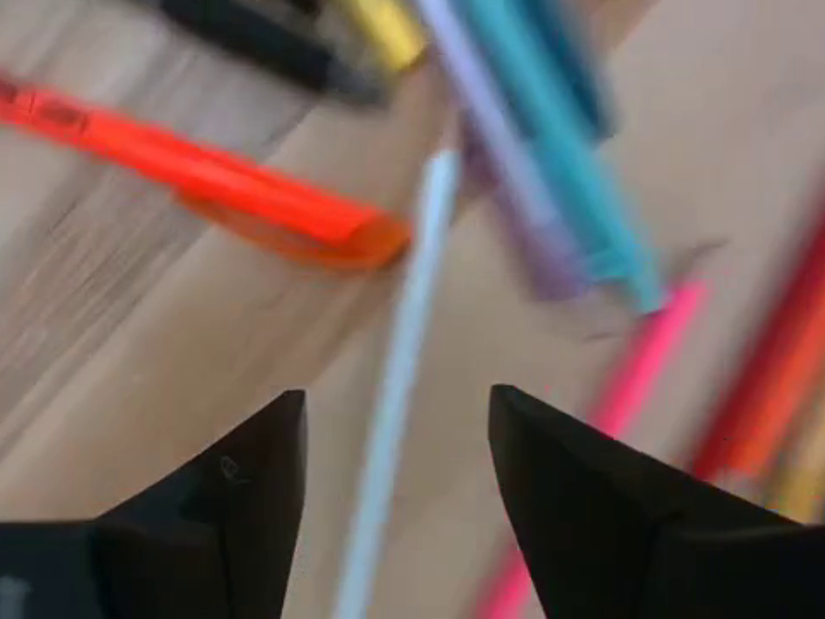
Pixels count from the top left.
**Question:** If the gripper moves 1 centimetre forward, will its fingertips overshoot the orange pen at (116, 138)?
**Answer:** No

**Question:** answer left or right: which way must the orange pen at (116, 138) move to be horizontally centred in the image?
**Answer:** Right

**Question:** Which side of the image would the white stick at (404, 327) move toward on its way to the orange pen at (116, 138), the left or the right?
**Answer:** Left

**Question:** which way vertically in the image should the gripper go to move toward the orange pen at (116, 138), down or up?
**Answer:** Up

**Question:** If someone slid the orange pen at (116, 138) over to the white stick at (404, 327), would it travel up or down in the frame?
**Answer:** Down

